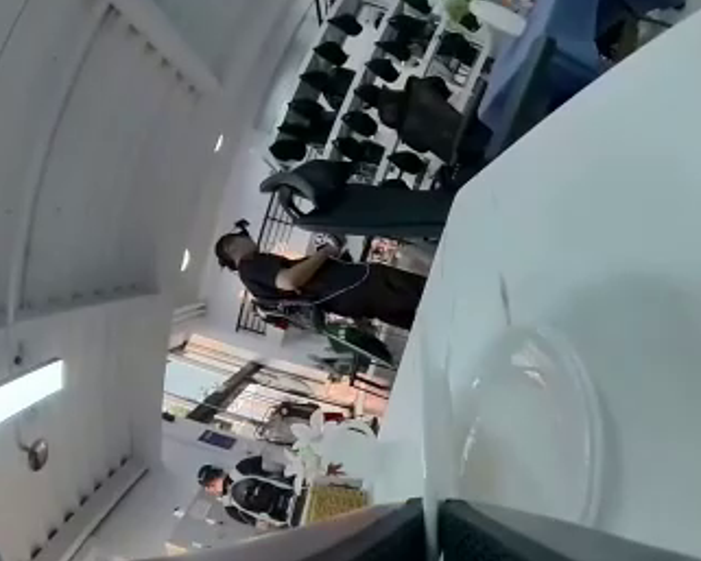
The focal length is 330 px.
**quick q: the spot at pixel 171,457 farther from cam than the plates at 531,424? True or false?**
True.

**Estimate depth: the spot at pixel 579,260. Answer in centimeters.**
15.1 cm.

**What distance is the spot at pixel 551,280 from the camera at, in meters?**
0.174 m.

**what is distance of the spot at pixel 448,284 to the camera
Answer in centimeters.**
42.1 cm.

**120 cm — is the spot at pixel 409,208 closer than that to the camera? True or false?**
True.

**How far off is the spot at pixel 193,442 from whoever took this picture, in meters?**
3.779 m.

